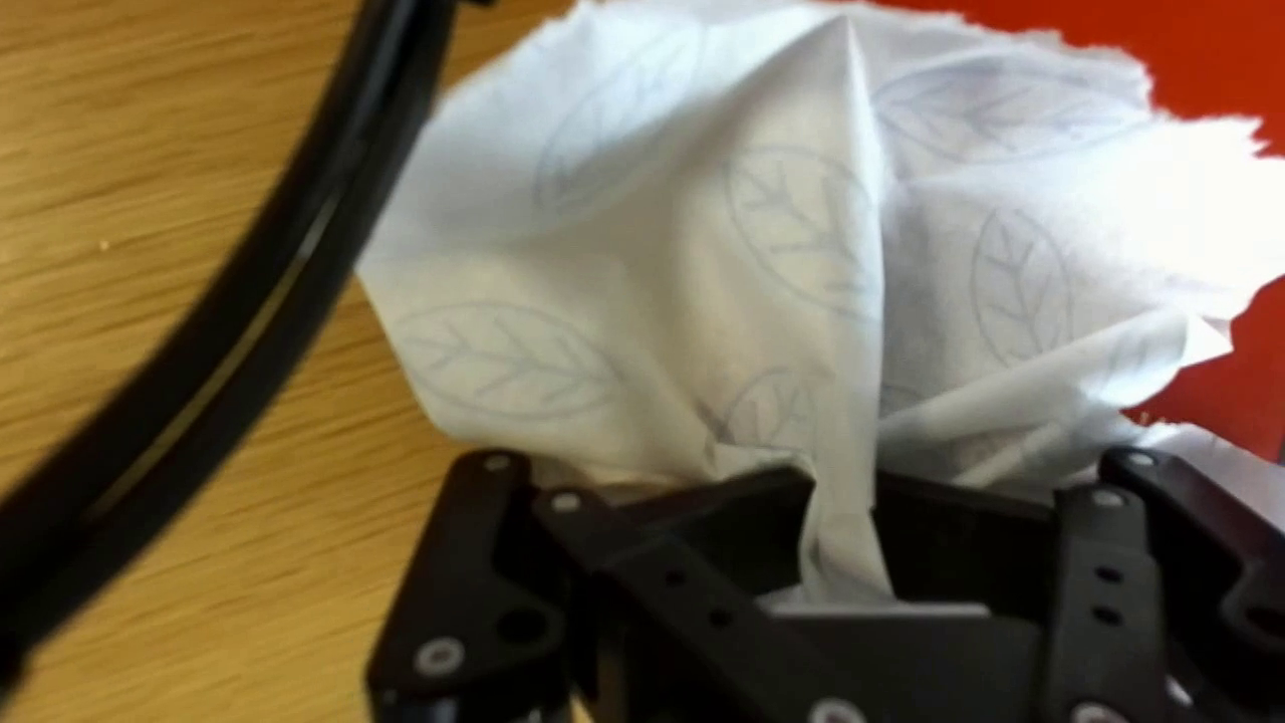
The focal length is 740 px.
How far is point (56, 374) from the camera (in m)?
0.16
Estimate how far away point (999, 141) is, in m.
0.15
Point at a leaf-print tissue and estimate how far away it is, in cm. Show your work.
Position in the image: (836, 239)
Endpoints: (451, 93), (1139, 401)
Apparent span = √((1139 − 451)² + (401 − 93)²) = 754 px
Real span ≈ 13.7 cm
Depth = focal length × real span / apparent span = 740 × 13.7 / 754 = 13.4 cm
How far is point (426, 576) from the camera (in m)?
0.10
